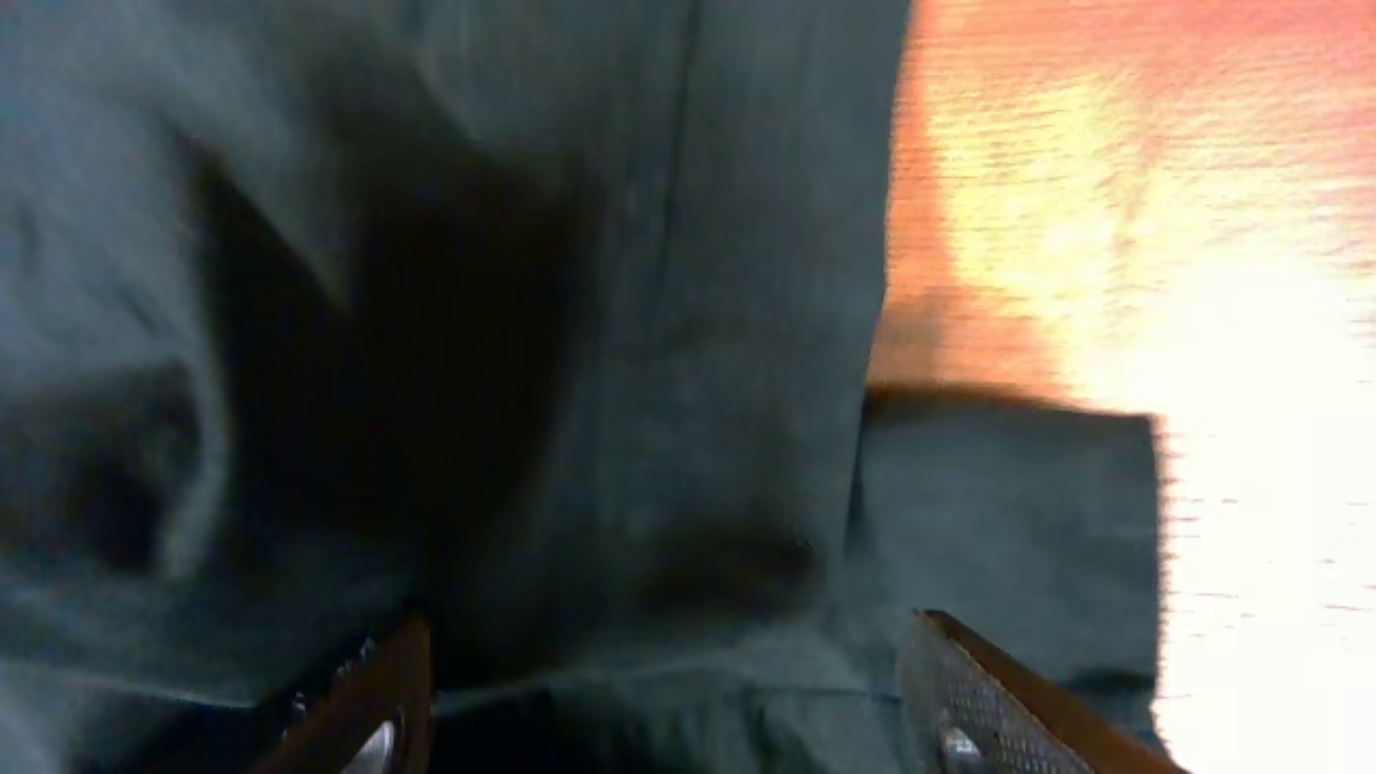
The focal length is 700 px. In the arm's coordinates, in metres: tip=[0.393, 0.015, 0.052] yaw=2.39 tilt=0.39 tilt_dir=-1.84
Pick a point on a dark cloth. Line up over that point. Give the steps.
Dark cloth: pixel (441, 250)
Going straight down, the gripper lands at: (732, 520)
Offset right in the picture ≈ -0.069 m
Offset up in the picture ≈ 0.060 m
Picture right, in the arm's axes = (cos(yaw), sin(yaw)) = (cos(2.39), sin(2.39)) = (-0.731, 0.683)
Picture up, in the arm's axes = (-sin(yaw), cos(yaw)) = (-0.683, -0.731)
Move = offset right × picture right + offset up × picture up = -0.069 × (-0.731, 0.683) + 0.060 × (-0.683, -0.731) = (0.009, -0.091) m
Target = tip + move = (0.393, 0.015) + (0.009, -0.091) = (0.402, -0.076) m
Length of the move = √(0.009² + (-0.091)²) = 0.091 m
Lined up before the move (within 0.02 m)? 0.091 ≥ 0.02, so no
